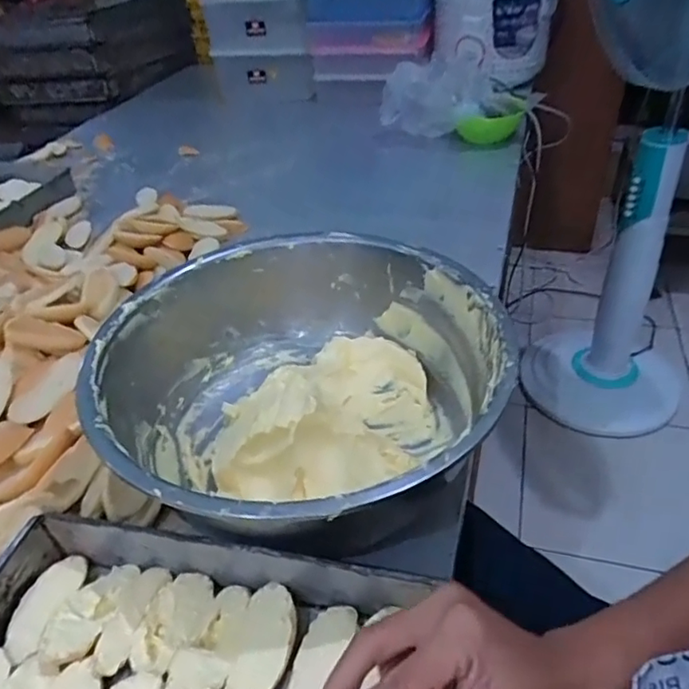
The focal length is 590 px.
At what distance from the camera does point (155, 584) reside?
0.49 meters

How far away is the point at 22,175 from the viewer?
1198 millimetres

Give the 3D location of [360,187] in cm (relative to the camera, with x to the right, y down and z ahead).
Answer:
(3.6, -36.8, 137.1)

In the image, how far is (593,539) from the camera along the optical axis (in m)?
1.29

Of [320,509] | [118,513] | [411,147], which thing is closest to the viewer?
[320,509]

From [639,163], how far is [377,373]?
2.737ft

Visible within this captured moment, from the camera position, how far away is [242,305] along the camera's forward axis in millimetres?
705

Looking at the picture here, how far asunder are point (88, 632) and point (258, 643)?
0.442ft

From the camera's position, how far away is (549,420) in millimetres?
1380

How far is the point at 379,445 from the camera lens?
0.58m

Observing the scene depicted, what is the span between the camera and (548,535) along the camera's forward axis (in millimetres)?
1288

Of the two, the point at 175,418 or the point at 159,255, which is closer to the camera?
the point at 175,418

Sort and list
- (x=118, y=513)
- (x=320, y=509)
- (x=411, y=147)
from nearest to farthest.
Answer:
(x=320, y=509)
(x=118, y=513)
(x=411, y=147)

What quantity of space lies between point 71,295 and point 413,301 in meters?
0.48

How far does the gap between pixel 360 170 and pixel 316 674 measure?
1.14m

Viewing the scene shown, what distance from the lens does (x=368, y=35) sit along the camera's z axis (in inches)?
62.62

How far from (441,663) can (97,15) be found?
2.10m

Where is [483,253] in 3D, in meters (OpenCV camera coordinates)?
(0.332, -0.218, 1.400)

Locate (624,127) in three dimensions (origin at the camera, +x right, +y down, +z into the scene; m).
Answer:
(1.123, -0.871, 2.354)

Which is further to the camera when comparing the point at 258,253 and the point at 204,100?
the point at 204,100

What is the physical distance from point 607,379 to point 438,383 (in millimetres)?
999

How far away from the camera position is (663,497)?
1.32m

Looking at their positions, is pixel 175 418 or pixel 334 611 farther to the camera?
pixel 175 418
